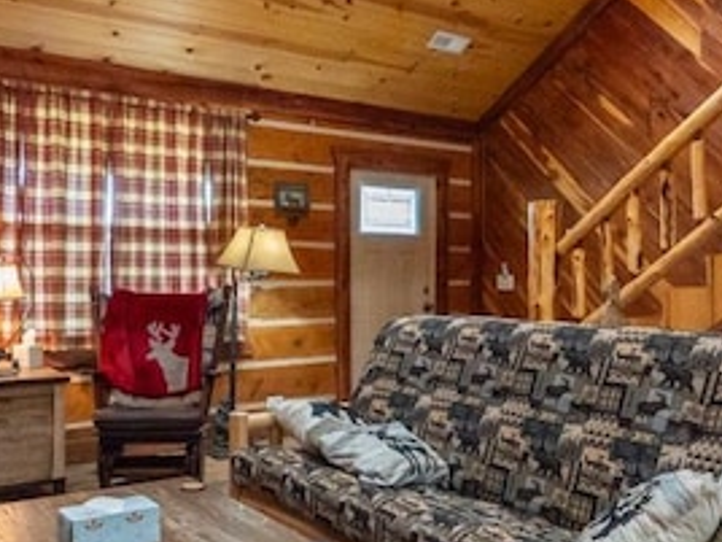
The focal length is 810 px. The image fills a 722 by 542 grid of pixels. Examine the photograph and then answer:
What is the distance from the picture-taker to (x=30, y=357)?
397 cm

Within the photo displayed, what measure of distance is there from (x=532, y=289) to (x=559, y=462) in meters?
1.85

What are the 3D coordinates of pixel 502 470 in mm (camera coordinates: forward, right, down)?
(2648, 438, 633)

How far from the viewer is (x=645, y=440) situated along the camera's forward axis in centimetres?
237

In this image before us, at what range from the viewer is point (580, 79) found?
228 inches

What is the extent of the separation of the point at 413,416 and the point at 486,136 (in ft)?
12.5

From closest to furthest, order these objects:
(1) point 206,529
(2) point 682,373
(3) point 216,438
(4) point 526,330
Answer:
(1) point 206,529, (2) point 682,373, (4) point 526,330, (3) point 216,438

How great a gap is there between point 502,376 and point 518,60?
3629 millimetres

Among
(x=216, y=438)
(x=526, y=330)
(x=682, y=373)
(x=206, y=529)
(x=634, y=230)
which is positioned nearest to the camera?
(x=206, y=529)

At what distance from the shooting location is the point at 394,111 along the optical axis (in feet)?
19.3

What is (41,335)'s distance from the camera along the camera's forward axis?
439 centimetres

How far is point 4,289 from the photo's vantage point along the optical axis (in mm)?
3910

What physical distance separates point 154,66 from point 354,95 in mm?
1455

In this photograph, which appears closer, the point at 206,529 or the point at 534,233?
the point at 206,529

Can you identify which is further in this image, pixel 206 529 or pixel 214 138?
pixel 214 138

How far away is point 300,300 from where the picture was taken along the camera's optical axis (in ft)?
18.0

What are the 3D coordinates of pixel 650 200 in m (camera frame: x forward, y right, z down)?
(5.22, 1.76, -0.43)

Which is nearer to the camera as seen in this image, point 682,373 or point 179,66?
point 682,373

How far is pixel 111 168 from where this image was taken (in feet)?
15.0

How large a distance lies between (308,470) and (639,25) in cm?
404

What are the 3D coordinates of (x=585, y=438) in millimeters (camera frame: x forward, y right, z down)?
(2490, 654, 494)

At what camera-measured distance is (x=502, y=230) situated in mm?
6343

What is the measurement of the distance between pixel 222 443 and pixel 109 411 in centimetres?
105
